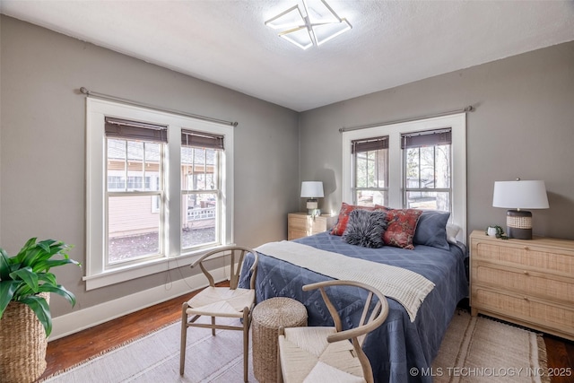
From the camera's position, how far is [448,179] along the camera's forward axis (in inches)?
122

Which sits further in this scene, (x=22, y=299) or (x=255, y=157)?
(x=255, y=157)

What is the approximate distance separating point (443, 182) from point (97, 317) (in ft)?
13.3

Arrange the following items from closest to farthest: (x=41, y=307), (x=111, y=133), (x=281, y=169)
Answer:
(x=41, y=307)
(x=111, y=133)
(x=281, y=169)

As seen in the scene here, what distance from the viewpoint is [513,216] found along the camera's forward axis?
2.38m

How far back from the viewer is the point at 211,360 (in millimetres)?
1903

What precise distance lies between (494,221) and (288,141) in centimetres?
302

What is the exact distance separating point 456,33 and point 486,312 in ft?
8.59

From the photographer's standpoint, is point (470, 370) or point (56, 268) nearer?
point (470, 370)

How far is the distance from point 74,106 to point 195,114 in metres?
1.16

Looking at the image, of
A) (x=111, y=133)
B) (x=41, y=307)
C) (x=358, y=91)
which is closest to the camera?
(x=41, y=307)

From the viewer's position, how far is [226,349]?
2.03 m

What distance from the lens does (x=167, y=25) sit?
211 centimetres

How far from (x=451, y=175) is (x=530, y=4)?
5.54ft

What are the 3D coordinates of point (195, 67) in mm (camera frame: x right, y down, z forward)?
(-1034, -1406, 2865)

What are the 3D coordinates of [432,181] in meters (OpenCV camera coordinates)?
(1.86, -0.13, 3.21)

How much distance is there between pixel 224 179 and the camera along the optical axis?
3475mm

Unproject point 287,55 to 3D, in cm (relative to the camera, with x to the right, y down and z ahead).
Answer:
(0, -140, 258)

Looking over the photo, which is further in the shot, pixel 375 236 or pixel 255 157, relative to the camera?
pixel 255 157

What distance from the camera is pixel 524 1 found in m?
1.83

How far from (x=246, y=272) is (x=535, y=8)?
3130 mm

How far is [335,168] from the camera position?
4.08 metres

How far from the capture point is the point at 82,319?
2328mm
